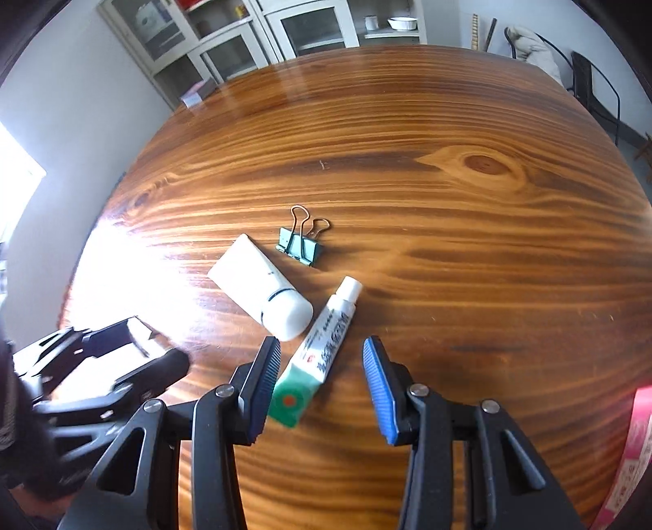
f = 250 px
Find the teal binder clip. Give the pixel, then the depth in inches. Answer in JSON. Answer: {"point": [302, 245], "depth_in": 6.4}
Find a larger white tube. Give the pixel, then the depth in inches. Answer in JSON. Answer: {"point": [261, 285], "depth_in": 5.8}
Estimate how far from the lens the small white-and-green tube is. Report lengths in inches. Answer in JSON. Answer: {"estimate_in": 5.2}
